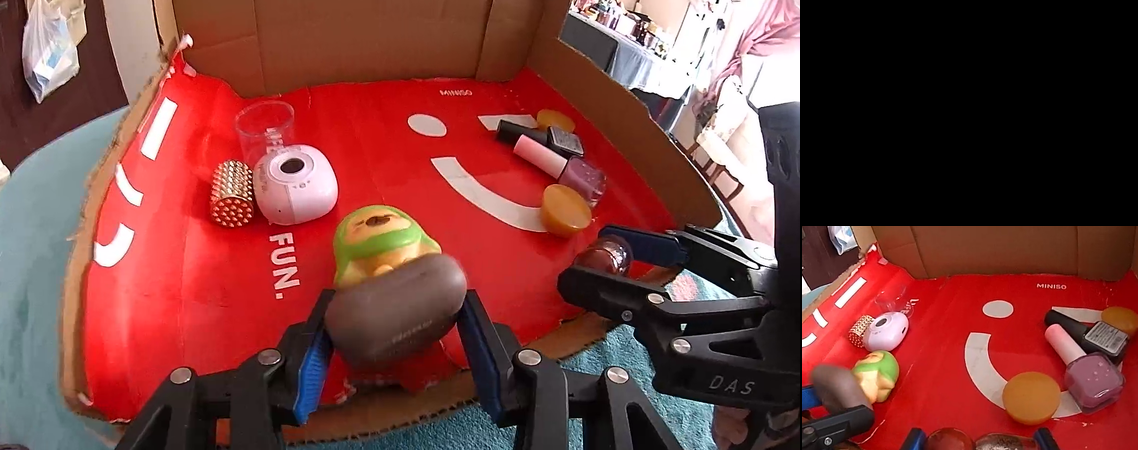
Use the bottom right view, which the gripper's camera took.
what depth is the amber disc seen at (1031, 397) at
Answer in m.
0.14

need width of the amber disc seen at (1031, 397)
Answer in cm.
4

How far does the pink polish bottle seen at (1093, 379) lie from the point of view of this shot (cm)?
14

